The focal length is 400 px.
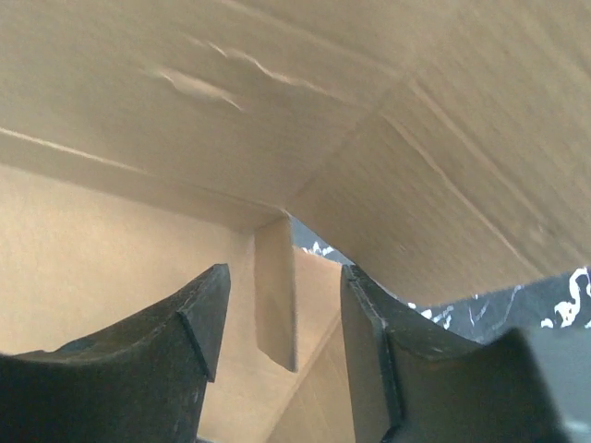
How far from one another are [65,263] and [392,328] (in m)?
0.199

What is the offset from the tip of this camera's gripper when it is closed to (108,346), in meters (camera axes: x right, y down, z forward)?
(-0.029, 0.003, -0.077)

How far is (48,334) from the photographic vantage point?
8.59 inches

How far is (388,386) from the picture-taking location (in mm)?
69

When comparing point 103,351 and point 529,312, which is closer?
point 103,351

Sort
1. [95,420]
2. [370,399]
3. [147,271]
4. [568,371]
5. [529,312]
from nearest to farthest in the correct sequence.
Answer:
[568,371] → [95,420] → [370,399] → [147,271] → [529,312]

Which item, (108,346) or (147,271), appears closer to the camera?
(108,346)

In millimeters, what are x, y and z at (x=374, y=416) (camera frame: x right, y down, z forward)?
(16, 40, 81)

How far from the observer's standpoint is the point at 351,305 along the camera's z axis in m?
0.116

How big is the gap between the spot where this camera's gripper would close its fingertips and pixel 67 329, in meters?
0.145

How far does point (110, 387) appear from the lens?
57 mm

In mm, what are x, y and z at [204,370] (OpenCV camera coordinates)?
(-25, 41, 109)

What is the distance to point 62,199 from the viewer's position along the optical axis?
0.215 m

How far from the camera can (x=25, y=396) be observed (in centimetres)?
4.4

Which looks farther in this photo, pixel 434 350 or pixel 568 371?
pixel 434 350

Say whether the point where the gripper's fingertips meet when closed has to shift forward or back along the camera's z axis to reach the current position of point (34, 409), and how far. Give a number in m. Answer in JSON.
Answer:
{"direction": "back", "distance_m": 0.104}

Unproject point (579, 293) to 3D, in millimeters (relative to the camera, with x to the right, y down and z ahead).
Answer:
(302, 77, 415)

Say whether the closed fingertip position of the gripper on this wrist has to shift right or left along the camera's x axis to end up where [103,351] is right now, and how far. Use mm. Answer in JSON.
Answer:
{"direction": "left", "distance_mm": 28}

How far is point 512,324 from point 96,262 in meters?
0.368

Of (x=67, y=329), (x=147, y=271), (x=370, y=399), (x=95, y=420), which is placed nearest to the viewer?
(x=95, y=420)

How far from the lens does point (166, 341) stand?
0.271 feet

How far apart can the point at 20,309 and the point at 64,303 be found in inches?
0.84

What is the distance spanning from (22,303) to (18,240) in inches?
1.32

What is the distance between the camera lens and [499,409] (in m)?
0.038

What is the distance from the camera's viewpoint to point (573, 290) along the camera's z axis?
414 millimetres

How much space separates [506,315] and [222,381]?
28.4 centimetres

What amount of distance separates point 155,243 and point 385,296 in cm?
17.5
